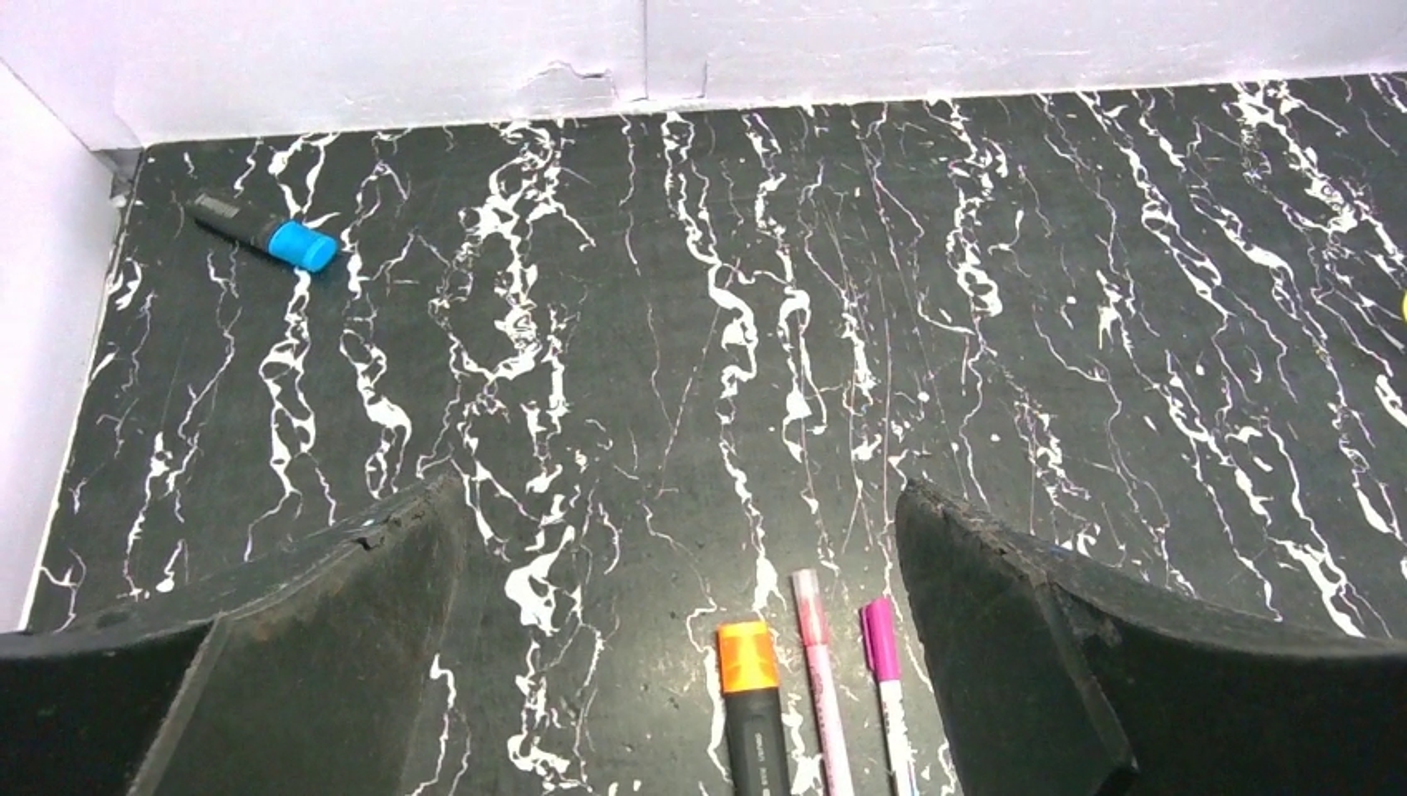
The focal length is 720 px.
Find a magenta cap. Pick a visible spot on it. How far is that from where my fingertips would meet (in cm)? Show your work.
Where the fingertips would meet: at (679, 490), depth ≈ 14.9 cm
Magenta cap: at (876, 614), depth ≈ 37.6 cm
Forward = object depth − fingertip depth = 37.6 − 14.9 = 22.7 cm
Right of the fingertips ≈ 10.0 cm
Down from the fingertips ≈ 9.2 cm
Total distance = √(forward² + right² + down²) = √(22.7² + 10.0² + 9.2²) = 26.5 cm
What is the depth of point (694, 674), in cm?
36.7
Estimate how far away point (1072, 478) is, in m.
0.424
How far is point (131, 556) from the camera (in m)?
0.379
